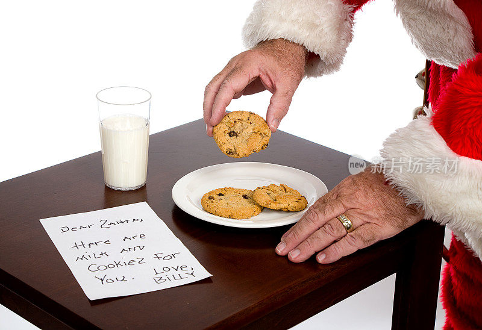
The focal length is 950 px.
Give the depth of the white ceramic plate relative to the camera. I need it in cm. 131.7 centimeters
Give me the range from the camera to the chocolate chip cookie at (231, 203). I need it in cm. 120.9 centimeters
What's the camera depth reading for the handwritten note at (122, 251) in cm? 113.1 centimeters
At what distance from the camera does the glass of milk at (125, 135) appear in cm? 124.9 centimeters
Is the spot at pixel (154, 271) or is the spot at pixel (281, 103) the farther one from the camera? the spot at pixel (281, 103)
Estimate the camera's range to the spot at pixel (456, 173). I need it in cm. 113.4 centimeters
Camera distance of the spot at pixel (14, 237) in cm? 116.2 centimeters
